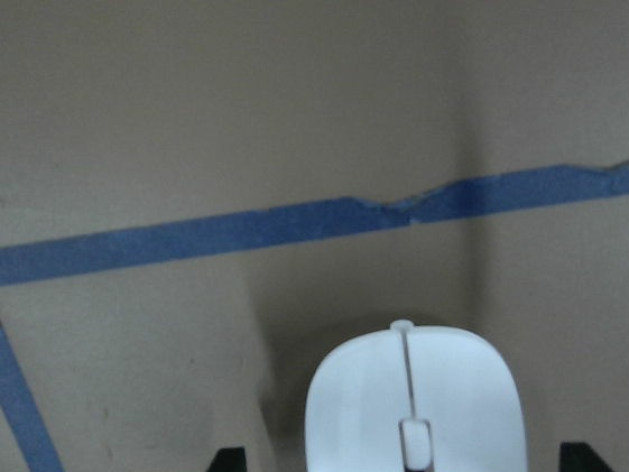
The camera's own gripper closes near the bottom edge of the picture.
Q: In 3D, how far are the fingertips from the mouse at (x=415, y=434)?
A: about 3.4 centimetres
